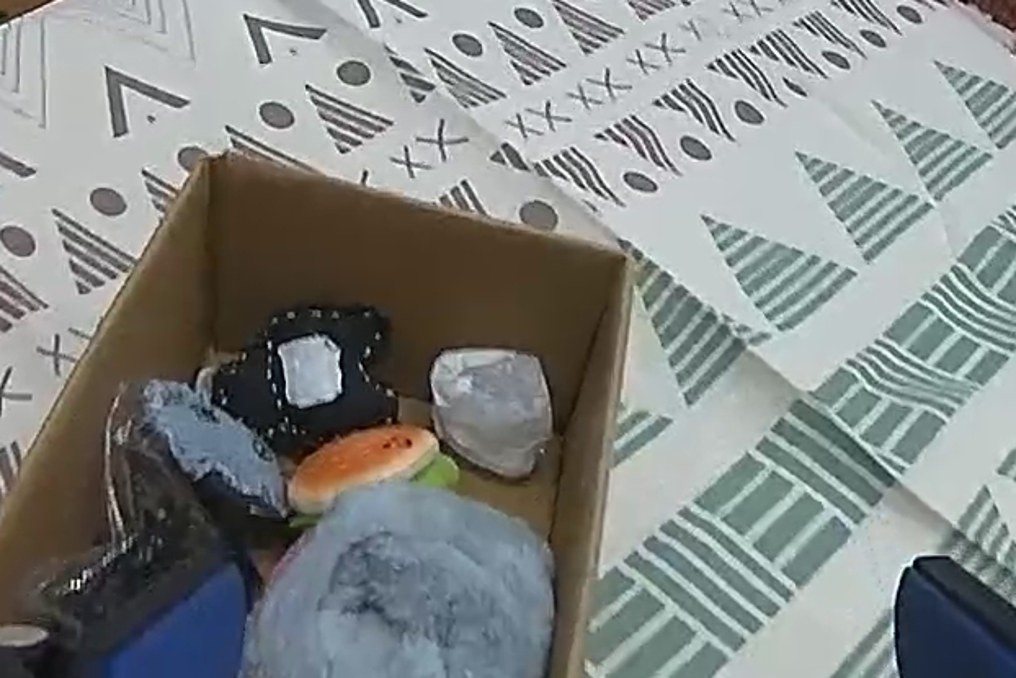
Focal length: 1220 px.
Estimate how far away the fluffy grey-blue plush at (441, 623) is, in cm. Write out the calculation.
Physical size ≈ 7.4 cm
Edge pixels: (267, 585), (547, 647)
Size in the image = √((547 - 267)² + (647 - 585)²) = 287 px
Distance = focal length × physical size / size in the image = 1220 × 7.4 / 287 = 31.5 cm
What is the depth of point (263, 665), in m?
0.29
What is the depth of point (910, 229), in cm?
60.8
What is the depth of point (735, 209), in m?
0.59
